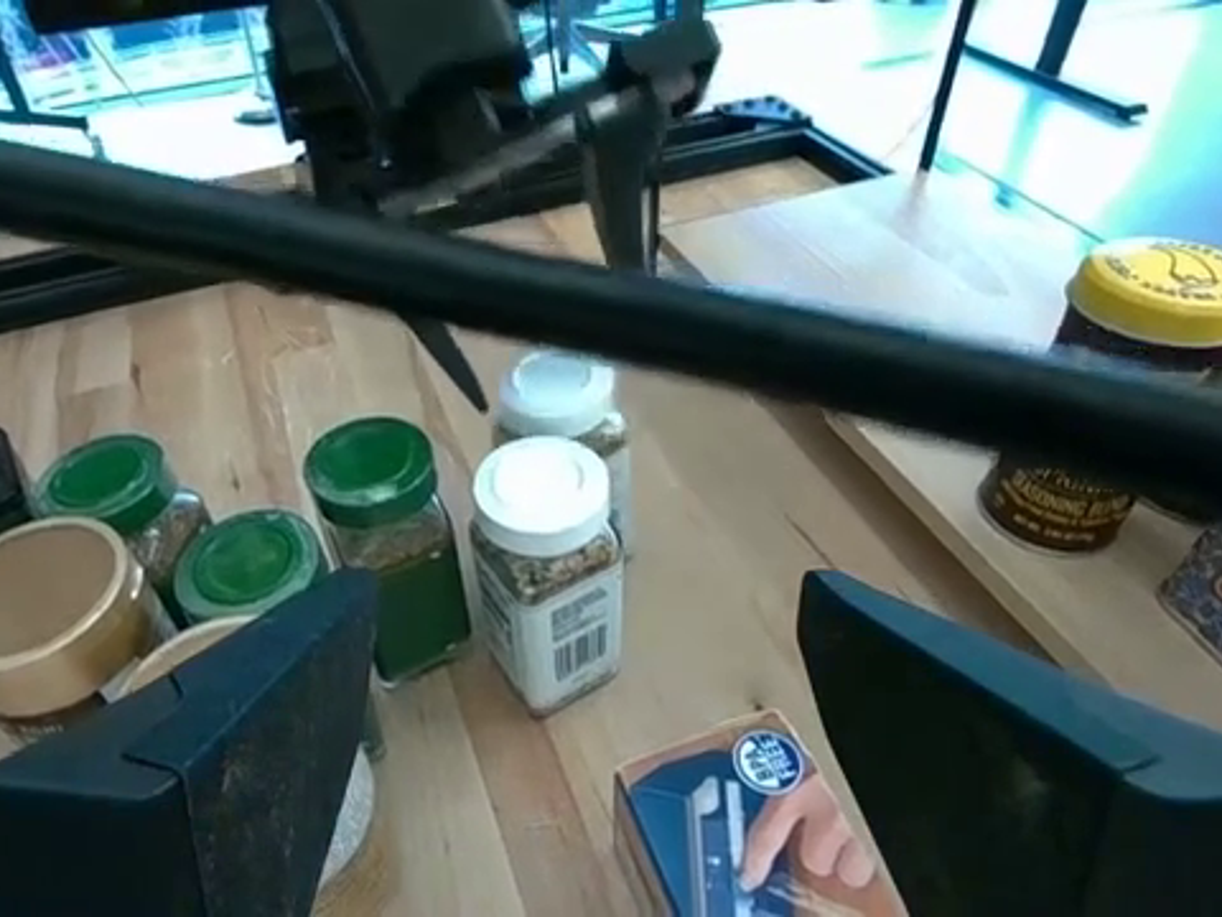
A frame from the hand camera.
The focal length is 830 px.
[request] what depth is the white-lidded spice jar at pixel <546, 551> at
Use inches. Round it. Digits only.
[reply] 10
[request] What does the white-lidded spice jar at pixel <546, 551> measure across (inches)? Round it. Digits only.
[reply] 2
